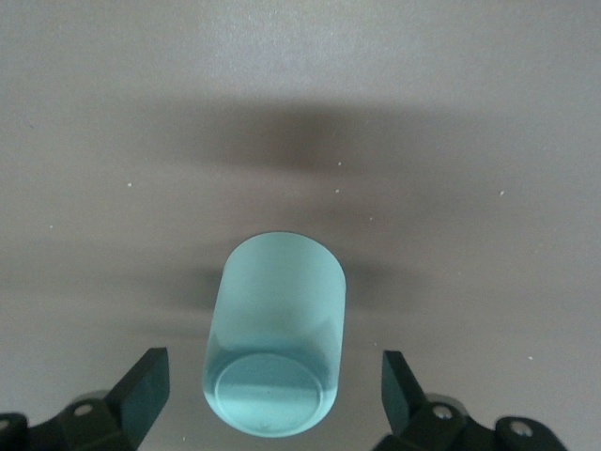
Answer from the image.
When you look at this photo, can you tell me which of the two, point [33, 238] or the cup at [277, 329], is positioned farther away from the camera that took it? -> point [33, 238]
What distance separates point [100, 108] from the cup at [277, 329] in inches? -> 5.8 inches
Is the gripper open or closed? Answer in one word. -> Open
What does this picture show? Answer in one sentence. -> A pale turquoise cup sits on a plain grey surface between the two black fingers of a gripper.
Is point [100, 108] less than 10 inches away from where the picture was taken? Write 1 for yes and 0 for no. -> 1
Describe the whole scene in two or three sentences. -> A smooth, light turquoise cup-like object is on a plain grey surface marked with a few small white specks. Two black gripper fingers with visible screws reach in from the lower left and lower right corners, without touching it. Soft, blurry shadows fall across the surface around and beyond the object.
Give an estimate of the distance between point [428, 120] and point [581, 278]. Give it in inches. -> 5.3 inches
